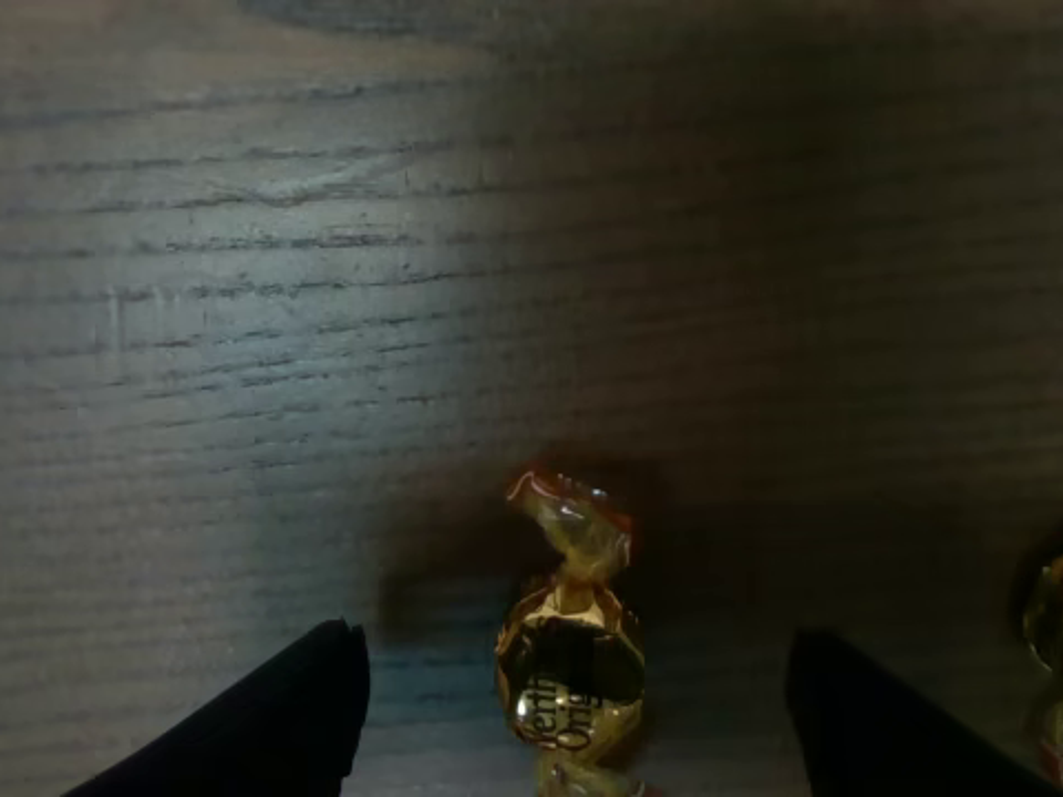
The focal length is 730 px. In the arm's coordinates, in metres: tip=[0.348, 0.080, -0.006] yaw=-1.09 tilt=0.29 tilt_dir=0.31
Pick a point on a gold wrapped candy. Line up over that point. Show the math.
Gold wrapped candy: pixel (572, 651)
Spot straight below the gripper: (589, 627)
Offset right in the picture ≈ -0.003 m
Offset up in the picture ≈ 0.001 m
Picture right, in the arm's axes = (cos(yaw), sin(yaw)) = (cos(-1.09), sin(-1.09)) = (0.462, -0.887)
Picture up, in the arm's axes = (-sin(yaw), cos(yaw)) = (0.887, 0.462)
Move = offset right × picture right + offset up × picture up = -0.003 × (0.462, -0.887) + 0.001 × (0.887, 0.462) = (0.000, 0.003) m
New position = tip + move = (0.348, 0.080) + (0.000, 0.003) = (0.348, 0.083) m
Distance to move = √(0.000² + 0.003²) = 0.003 m
Already lined up (within 0.02 m)? 0.003 < 0.02, so yes
